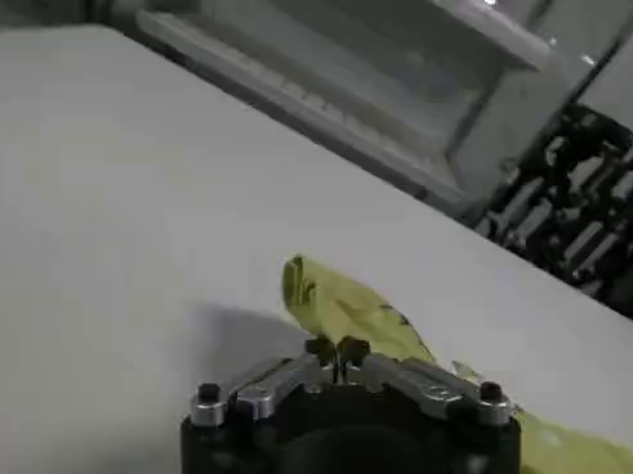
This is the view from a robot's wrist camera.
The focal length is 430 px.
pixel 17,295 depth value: 8 inches
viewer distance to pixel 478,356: 15 inches
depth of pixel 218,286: 11 inches
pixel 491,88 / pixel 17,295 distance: 55 inches
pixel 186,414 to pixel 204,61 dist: 38 inches
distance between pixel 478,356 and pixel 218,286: 10 inches
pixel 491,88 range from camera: 52 inches
